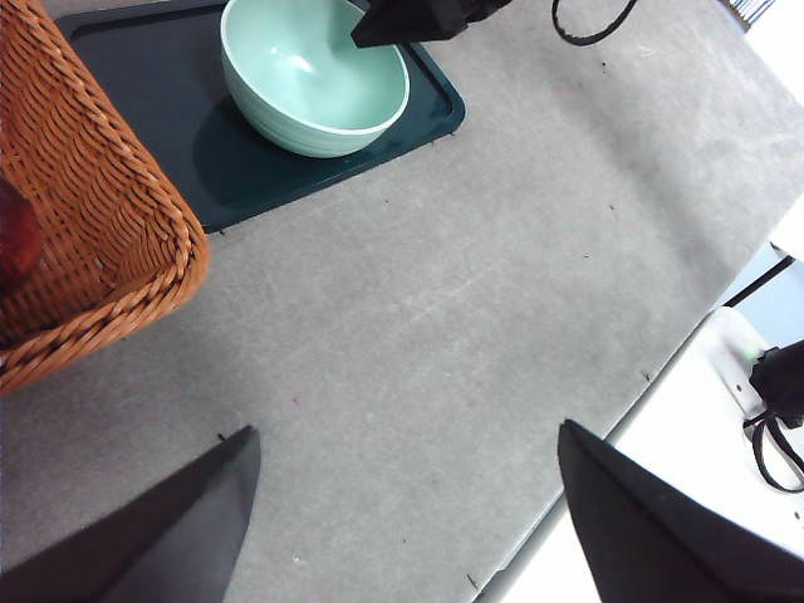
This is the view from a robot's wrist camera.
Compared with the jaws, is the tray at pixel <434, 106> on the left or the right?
Right!
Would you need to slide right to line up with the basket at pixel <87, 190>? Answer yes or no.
No.
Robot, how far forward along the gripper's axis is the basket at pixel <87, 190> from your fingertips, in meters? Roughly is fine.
The basket at pixel <87, 190>: 0.18 meters.
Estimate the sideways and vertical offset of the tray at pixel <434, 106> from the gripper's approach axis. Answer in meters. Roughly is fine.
Go 0.02 meters right and 0.06 meters up.
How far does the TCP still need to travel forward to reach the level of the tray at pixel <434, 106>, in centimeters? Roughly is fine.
Approximately 39 centimeters.
